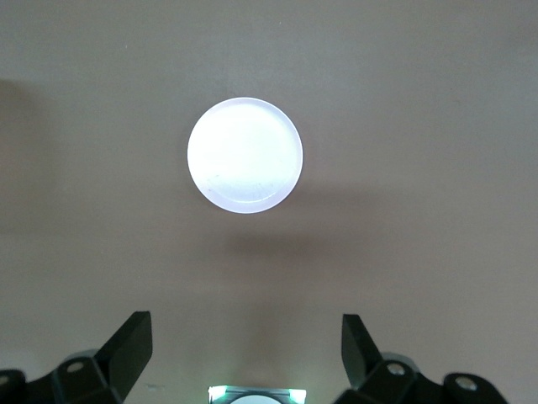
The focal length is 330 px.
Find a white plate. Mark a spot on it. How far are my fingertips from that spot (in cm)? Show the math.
Where the fingertips would meet: at (249, 321), depth ≈ 16.4 cm
White plate: at (245, 156), depth ≈ 53.3 cm
Ahead = object depth − fingertip depth = 53.3 − 16.4 = 36.9 cm
Right of the fingertips ≈ -3.2 cm
Down from the fingertips ≈ -13.7 cm
Distance = √(ahead² + right² + down²) = √(36.9² + (-3.2)² + (-13.7)²) = 39.5 cm
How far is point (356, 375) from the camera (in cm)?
12.5
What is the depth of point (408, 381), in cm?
9.8
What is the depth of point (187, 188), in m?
0.554
